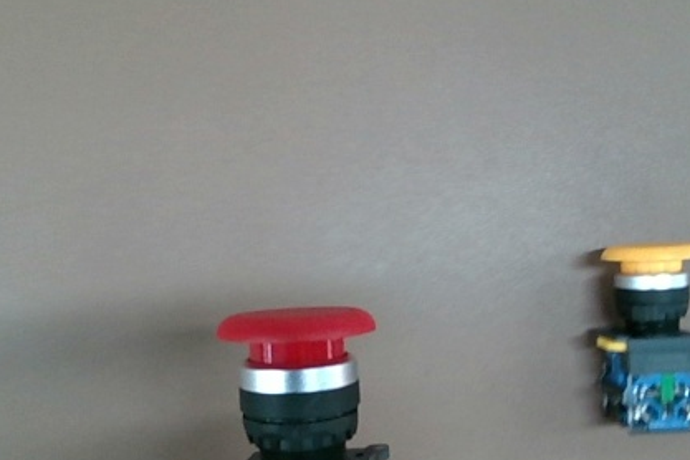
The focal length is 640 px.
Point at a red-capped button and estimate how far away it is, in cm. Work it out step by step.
Location: (300, 338)
Edge pixels: (231, 341), (356, 335)
Span in the image = sqrt((356 - 231)^2 + (341 - 335)^2) = 125 px
Physical span: about 2.9 cm
Distance = focal length * physical span / span in the image = 640 * 2.9 / 125 = 14.8 cm
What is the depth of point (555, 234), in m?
0.285
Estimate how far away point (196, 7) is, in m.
0.283
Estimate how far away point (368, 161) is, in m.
0.284
